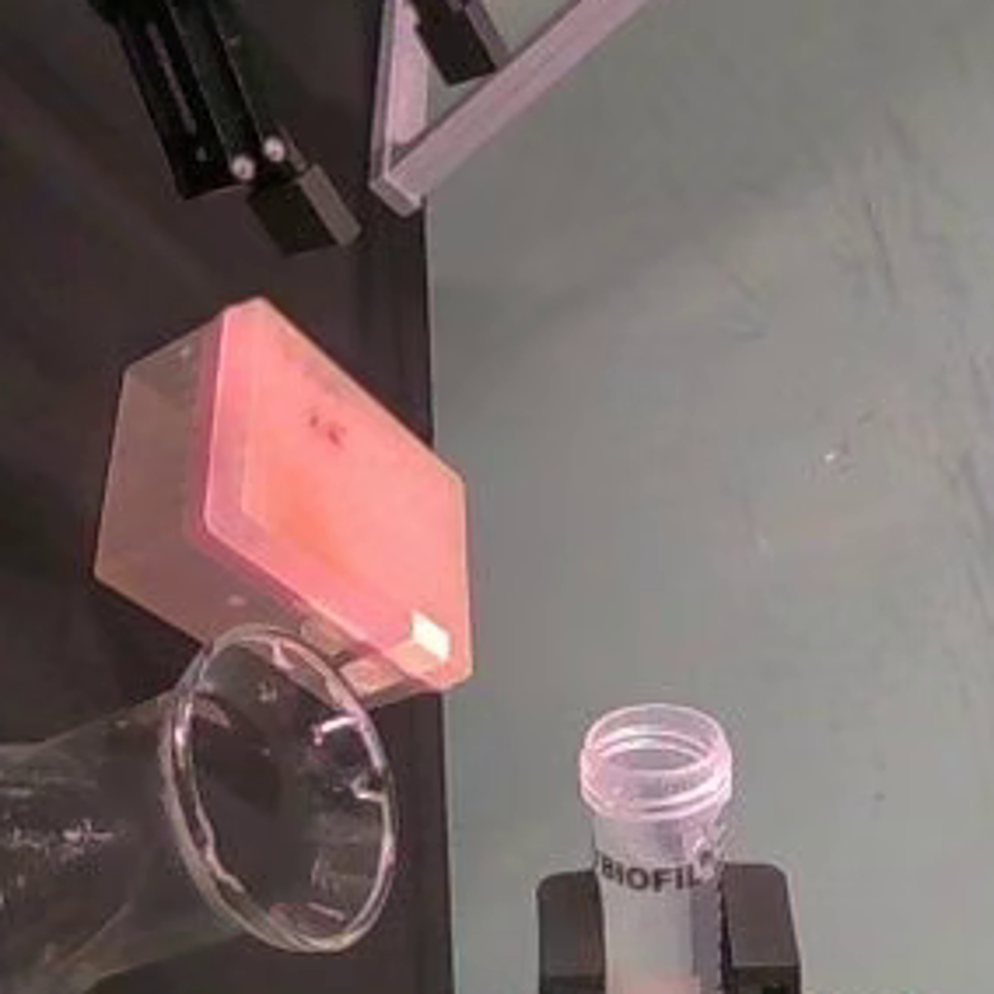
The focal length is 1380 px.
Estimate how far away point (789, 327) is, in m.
0.99
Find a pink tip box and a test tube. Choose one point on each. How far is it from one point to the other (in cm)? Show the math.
Pink tip box: at (274, 498), depth ≈ 38.4 cm
Test tube: at (656, 761), depth ≈ 15.1 cm
Difference across the image ≈ 9.8 cm
Depth difference = 38.4 - 15.1 = 23.3 cm
Straight-line distance = √(difference across the image² + depth difference²) = √(9.8² + 23.3²) = 25.3 cm
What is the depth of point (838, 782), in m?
0.81
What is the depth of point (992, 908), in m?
0.73
